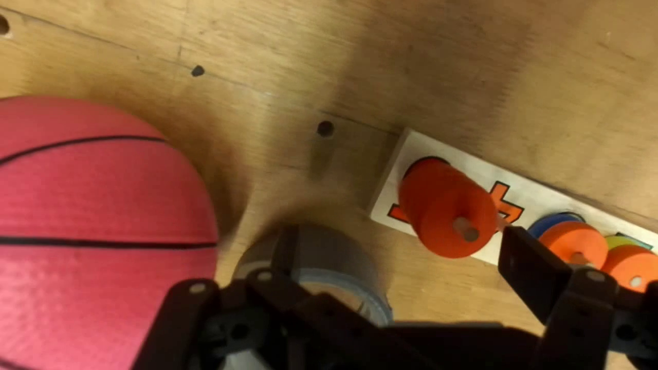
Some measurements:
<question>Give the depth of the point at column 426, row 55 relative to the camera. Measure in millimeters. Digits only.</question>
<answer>191</answer>
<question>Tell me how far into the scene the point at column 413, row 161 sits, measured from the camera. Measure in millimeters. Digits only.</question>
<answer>198</answer>
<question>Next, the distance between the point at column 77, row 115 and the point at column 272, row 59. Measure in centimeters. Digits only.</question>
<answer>8.8</answer>
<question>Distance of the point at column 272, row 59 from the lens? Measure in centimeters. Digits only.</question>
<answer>18.7</answer>
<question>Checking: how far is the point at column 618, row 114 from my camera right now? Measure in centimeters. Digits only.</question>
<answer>20.9</answer>
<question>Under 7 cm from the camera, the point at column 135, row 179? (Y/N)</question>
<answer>N</answer>
